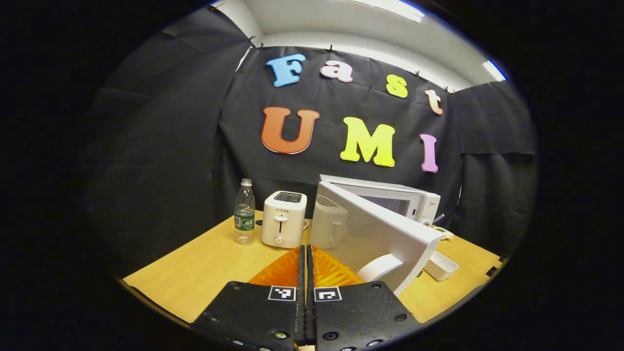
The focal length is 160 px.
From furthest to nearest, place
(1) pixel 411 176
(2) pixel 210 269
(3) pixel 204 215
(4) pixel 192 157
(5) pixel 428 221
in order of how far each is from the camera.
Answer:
(1) pixel 411 176 → (3) pixel 204 215 → (4) pixel 192 157 → (5) pixel 428 221 → (2) pixel 210 269

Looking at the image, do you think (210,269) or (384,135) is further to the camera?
(384,135)

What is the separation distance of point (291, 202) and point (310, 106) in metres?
0.651

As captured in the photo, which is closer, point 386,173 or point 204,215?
point 204,215

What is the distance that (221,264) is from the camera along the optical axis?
26.9cm

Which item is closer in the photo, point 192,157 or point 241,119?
point 192,157

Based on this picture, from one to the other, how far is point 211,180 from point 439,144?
4.812ft

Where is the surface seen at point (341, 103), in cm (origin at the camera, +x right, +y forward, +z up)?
(19.0, 80.0, 50.5)

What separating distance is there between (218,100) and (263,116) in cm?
29.3

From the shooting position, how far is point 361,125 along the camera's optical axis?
2.652 ft

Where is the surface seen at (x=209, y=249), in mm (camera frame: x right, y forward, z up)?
(-261, 308, -212)

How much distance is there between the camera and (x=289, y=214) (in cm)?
39.3

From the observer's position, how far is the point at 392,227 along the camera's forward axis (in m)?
0.122

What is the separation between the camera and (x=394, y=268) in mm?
92

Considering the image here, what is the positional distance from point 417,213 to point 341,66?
107.5 cm

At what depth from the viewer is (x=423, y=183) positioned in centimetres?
79.7

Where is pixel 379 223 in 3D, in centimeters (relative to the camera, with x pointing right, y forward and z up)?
(7.1, 14.2, -5.2)

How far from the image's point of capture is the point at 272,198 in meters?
0.438

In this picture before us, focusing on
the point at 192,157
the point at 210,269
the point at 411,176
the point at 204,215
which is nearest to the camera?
the point at 210,269

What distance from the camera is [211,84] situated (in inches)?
21.41

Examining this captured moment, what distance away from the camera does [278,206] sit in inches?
15.49

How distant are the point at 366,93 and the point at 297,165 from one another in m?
0.681

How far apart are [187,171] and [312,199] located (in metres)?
0.647
